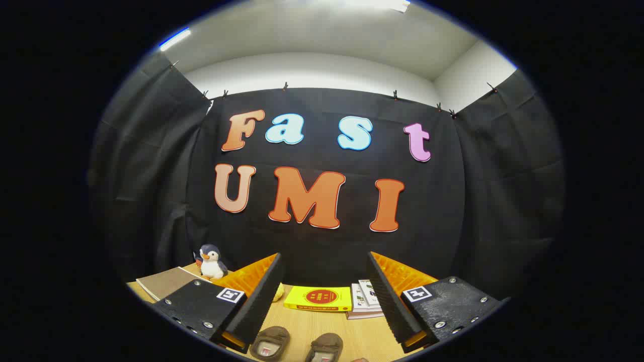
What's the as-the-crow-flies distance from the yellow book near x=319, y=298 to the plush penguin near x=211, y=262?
About 0.515m

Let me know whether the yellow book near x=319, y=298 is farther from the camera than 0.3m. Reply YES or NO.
YES

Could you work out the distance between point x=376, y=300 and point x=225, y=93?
About 1.987m

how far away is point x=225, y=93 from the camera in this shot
About 1.082m

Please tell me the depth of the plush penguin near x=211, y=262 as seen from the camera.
About 0.545m

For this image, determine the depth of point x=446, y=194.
About 0.860m

